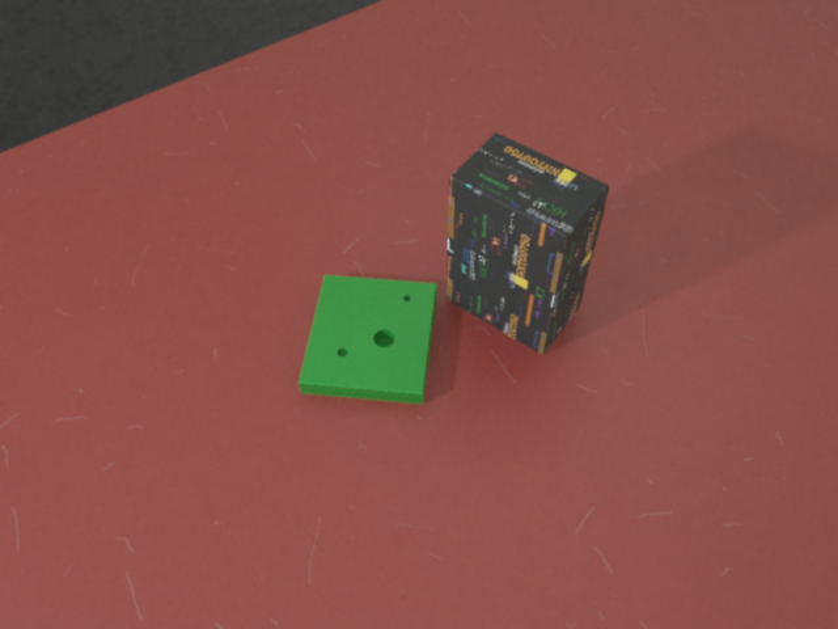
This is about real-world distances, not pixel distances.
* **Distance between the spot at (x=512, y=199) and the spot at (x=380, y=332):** 9.9 cm
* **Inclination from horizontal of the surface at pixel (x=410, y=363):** 0 degrees
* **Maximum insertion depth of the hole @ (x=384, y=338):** 0.7 cm
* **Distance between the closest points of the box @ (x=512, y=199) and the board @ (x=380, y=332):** 0.5 cm
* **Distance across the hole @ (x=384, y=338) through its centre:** 1.1 cm
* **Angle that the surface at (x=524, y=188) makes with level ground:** 0 degrees
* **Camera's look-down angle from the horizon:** 54 degrees
